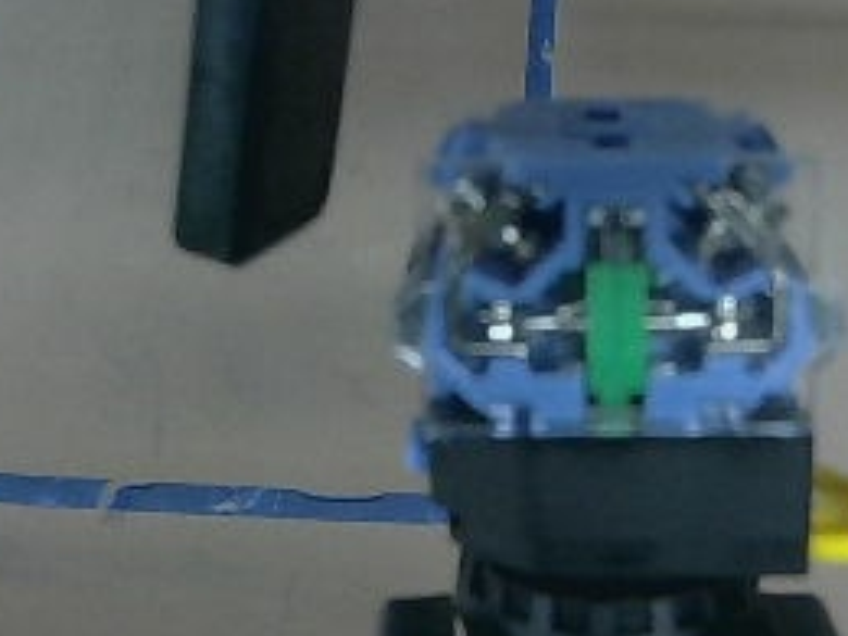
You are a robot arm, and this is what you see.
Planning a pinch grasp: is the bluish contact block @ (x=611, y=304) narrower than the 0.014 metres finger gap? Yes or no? no
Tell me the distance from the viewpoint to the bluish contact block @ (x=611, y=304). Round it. About 12 centimetres.
